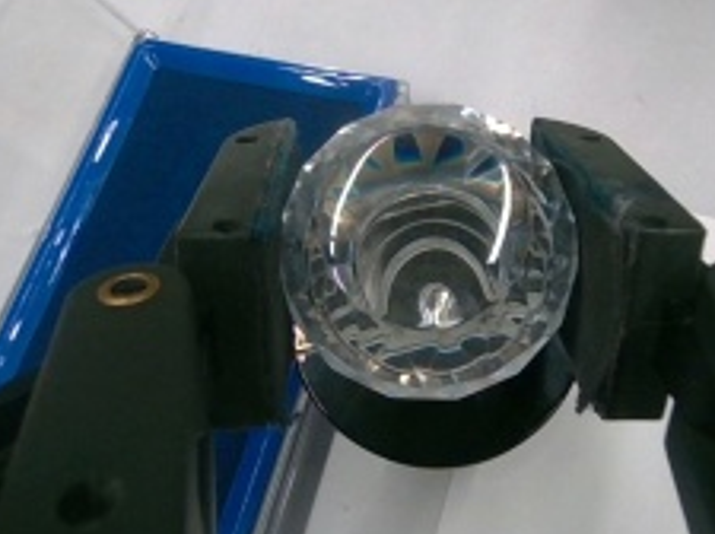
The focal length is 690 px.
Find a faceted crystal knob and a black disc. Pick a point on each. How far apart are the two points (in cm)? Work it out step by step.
Faceted crystal knob: pixel (427, 259), depth ≈ 9.5 cm
Black disc: pixel (427, 433), depth ≈ 10.4 cm
Offset in the image plane ≈ 2.7 cm
Depth offset = 10.4 - 9.5 = 0.9 cm
Distance = √(offset in the image plane² + depth offset²) = √(2.7² + 0.9²) = 2.8 cm
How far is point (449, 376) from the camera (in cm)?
8.6
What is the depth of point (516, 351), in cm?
8.7
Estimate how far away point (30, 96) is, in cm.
23.0
